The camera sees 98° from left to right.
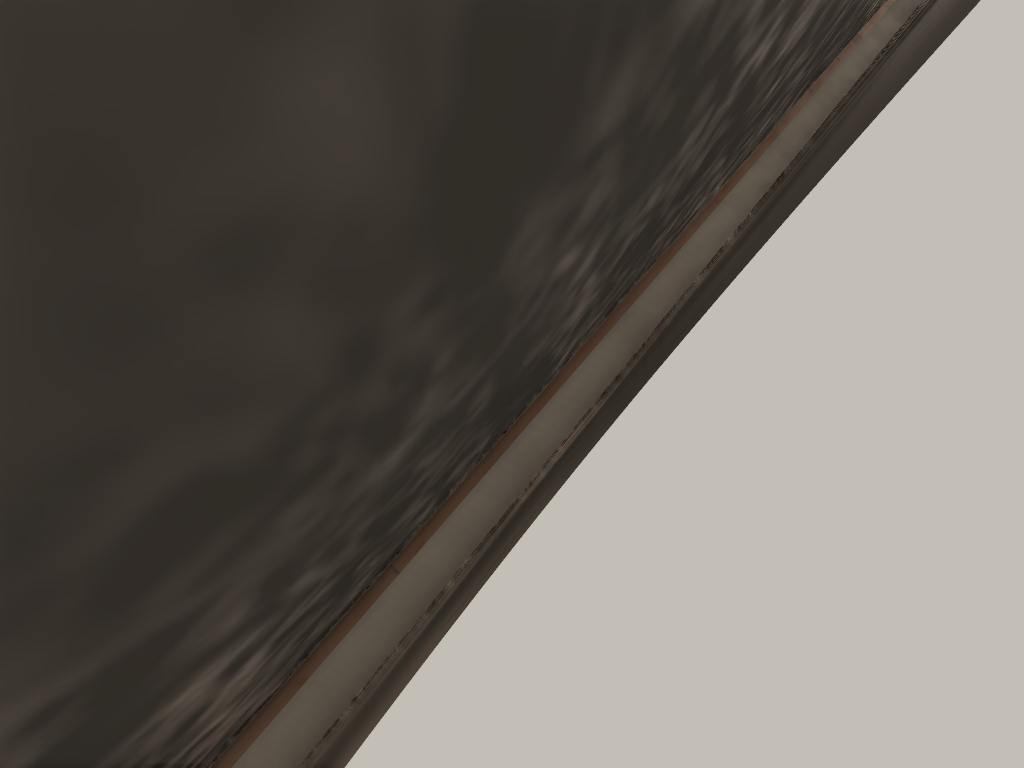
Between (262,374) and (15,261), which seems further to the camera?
(262,374)

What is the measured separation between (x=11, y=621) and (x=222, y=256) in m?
0.098

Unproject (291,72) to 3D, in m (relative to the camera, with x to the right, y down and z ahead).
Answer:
(-0.035, -0.049, 0.070)

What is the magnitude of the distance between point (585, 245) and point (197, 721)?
1.324 feet

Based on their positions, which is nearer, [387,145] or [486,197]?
[387,145]

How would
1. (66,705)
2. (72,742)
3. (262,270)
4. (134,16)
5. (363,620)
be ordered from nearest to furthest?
1. (134,16)
2. (262,270)
3. (66,705)
4. (72,742)
5. (363,620)

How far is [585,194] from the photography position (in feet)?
0.738

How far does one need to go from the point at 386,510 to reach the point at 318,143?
0.964 ft

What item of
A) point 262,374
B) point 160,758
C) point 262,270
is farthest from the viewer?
point 160,758

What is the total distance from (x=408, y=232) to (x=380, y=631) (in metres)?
0.519

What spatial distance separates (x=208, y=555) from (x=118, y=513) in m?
0.059

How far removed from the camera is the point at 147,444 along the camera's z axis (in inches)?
3.83

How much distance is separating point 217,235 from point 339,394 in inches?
3.20

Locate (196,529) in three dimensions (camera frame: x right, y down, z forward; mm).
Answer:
(-96, 44, 136)

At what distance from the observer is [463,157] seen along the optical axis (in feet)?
0.398

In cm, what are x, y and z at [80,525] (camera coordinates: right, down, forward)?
(-9.4, 3.1, 9.7)

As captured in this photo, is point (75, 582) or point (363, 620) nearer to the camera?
point (75, 582)

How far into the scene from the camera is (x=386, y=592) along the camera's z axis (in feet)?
1.722

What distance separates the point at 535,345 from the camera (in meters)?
0.381

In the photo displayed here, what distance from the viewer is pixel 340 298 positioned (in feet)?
0.389

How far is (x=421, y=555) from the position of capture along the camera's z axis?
54.3 centimetres

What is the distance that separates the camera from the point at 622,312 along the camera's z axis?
70.1 centimetres

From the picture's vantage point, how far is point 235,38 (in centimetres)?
6.1
